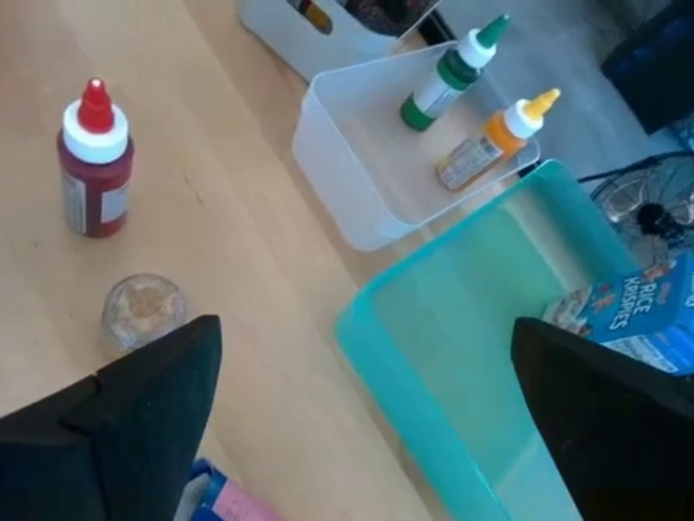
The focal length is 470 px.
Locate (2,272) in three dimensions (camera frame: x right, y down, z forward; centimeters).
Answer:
(-19.2, 0.7, 25.2)

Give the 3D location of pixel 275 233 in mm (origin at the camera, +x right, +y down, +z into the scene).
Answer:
(-52, -20, 339)

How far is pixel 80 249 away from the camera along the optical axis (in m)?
0.275

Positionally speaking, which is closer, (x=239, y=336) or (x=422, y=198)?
(x=239, y=336)

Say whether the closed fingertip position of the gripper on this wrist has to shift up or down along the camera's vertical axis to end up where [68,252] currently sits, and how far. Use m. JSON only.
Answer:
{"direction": "up", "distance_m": 0.022}

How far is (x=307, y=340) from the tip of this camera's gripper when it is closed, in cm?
21.7

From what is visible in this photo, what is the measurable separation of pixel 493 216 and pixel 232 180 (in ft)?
0.810

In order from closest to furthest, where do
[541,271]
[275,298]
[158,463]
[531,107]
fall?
1. [158,463]
2. [275,298]
3. [531,107]
4. [541,271]

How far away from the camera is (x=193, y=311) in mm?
292

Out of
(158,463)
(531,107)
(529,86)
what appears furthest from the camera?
(529,86)

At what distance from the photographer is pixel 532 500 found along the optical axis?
0.354 metres

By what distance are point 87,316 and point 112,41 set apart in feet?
0.680

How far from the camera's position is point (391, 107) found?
43.7 cm

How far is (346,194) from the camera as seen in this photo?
0.336 metres

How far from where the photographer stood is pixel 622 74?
96.18 inches

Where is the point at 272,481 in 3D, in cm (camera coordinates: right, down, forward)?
(-4.4, 13.1, 27.7)

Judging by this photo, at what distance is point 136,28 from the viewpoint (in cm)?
34.8

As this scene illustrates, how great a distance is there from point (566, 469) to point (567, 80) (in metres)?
2.612

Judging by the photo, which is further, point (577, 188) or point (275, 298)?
point (577, 188)

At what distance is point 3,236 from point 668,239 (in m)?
1.758

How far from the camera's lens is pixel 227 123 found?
35.5 centimetres

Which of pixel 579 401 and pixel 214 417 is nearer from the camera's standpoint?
pixel 579 401

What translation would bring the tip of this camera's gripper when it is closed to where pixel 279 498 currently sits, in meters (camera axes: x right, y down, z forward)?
(-0.046, 0.123, 0.167)

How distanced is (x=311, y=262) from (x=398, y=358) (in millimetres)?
106

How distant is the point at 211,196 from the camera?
32.7cm

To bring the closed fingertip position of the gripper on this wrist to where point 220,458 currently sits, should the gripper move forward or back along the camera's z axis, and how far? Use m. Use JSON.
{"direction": "forward", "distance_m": 0.160}

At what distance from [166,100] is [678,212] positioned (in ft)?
5.481
